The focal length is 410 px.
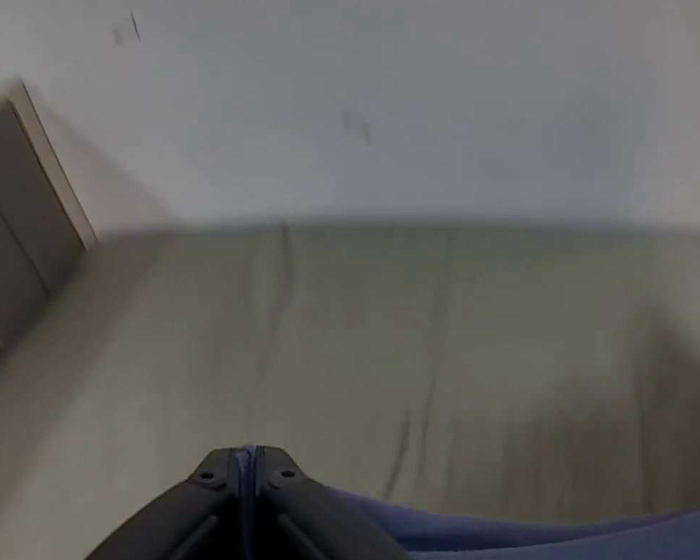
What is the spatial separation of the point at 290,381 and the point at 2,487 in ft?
1.223

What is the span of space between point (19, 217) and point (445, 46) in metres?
0.743

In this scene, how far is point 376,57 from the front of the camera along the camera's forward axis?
0.531 metres

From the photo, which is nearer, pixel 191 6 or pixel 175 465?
pixel 175 465

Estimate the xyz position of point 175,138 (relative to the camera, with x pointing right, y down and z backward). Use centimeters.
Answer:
(-28.8, -24.8, -62.4)

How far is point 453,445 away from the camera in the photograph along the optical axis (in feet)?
1.215

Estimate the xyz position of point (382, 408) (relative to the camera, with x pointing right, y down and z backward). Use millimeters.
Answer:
(37, 129, -406)

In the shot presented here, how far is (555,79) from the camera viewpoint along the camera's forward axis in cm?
52.6

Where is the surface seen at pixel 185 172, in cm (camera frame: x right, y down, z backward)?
(-28.6, -19.6, -66.9)

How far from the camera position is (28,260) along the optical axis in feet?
1.840

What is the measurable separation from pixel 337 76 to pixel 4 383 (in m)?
0.672

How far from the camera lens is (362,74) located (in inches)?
21.60

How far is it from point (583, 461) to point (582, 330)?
173 mm

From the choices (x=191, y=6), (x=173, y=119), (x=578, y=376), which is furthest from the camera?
(x=173, y=119)

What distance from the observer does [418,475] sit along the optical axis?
34.9cm

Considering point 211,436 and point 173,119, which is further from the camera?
point 173,119

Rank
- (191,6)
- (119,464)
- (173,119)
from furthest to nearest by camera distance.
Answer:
(173,119) → (191,6) → (119,464)

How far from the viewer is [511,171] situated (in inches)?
24.82

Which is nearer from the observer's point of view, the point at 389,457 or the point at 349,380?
the point at 389,457

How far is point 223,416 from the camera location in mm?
401

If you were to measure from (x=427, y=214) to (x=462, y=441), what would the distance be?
38.8 centimetres

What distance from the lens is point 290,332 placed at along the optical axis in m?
0.488

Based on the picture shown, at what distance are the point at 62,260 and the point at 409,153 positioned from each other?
667 millimetres
